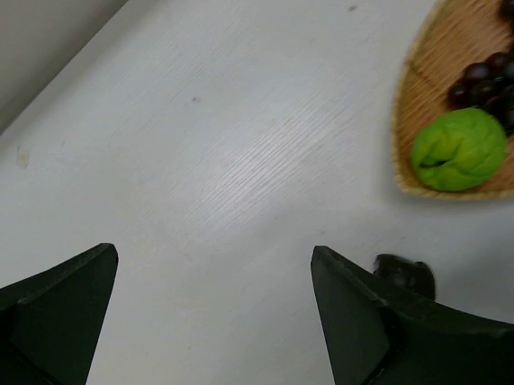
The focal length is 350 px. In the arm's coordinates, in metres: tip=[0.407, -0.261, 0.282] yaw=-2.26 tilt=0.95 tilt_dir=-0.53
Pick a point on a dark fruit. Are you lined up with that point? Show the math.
Dark fruit: at (476, 72)
Going straight down, the gripper lands at: (271, 239)
Offset right in the image ≈ 0.193 m
Offset up in the image ≈ 0.155 m
Image right, in the arm's axes = (cos(yaw), sin(yaw)) = (cos(-2.26), sin(-2.26)) = (-0.636, -0.772)
Image up, in the arm's axes = (-sin(yaw), cos(yaw)) = (0.772, -0.636)
Move = offset right × image right + offset up × image up = 0.193 × (-0.636, -0.772) + 0.155 × (0.772, -0.636) = (-0.003, -0.248) m
Goal = tip + move = (0.407, -0.261) + (-0.003, -0.248) = (0.404, -0.509) m
Length of the move = √((-0.003)² + (-0.248)²) = 0.248 m
Lined up (within 0.02 m)? 0.248 ≥ 0.02, so no
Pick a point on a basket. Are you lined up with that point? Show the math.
Basket: at (464, 30)
Going straight down, the gripper lands at: (271, 239)
Offset right in the image ≈ 0.196 m
Offset up in the image ≈ 0.212 m
Image right, in the arm's axes = (cos(yaw), sin(yaw)) = (cos(-2.26), sin(-2.26)) = (-0.636, -0.772)
Image up, in the arm's axes = (-sin(yaw), cos(yaw)) = (0.772, -0.636)
Move = offset right × image right + offset up × image up = 0.196 × (-0.636, -0.772) + 0.212 × (0.772, -0.636) = (0.039, -0.286) m
Goal = tip + move = (0.407, -0.261) + (0.039, -0.286) = (0.446, -0.547) m
Length of the move = √(0.039² + (-0.286)²) = 0.289 m
Lined up (within 0.02 m)? 0.289 ≥ 0.02, so no
